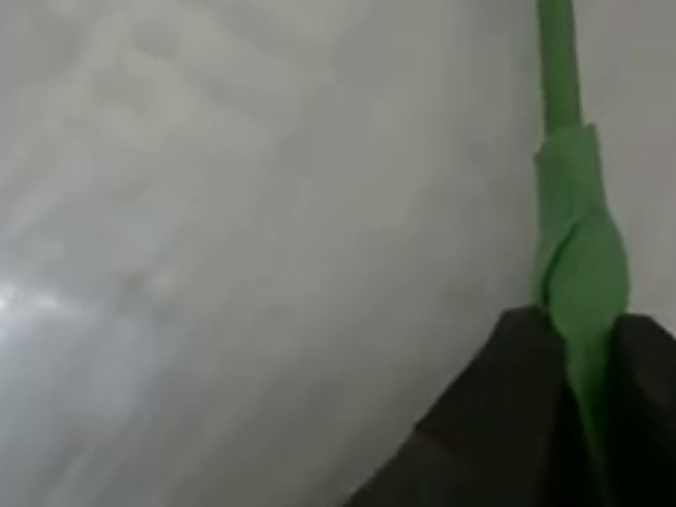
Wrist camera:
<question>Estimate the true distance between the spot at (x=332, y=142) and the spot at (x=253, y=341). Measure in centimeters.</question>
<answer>2.5cm</answer>
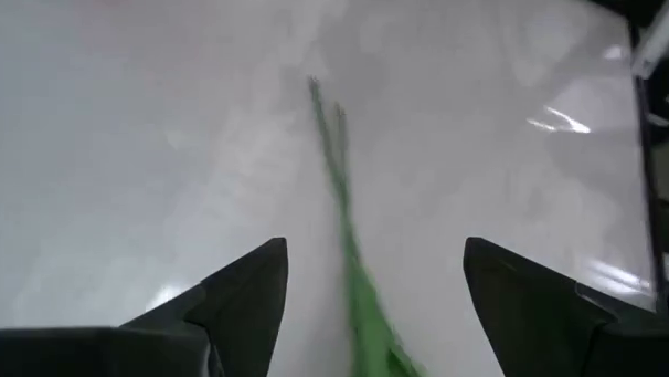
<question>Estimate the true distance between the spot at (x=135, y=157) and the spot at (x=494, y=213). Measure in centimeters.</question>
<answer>28.4cm</answer>
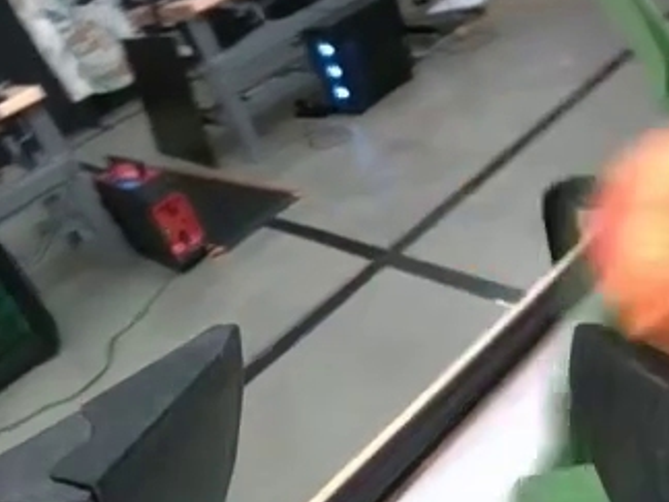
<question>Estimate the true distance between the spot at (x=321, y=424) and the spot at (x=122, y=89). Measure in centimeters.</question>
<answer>425.7cm</answer>
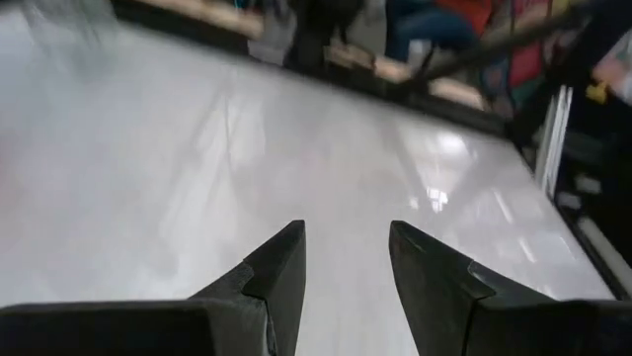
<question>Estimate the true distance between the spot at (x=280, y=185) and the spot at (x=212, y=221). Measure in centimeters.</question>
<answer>7.4cm</answer>
